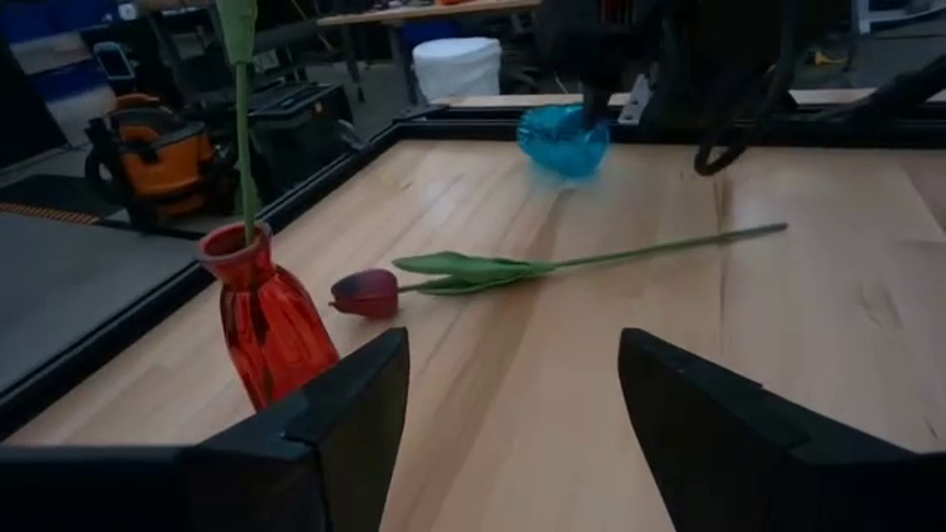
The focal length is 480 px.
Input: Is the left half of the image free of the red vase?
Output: No
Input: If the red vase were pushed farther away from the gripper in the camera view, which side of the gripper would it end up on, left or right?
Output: Left
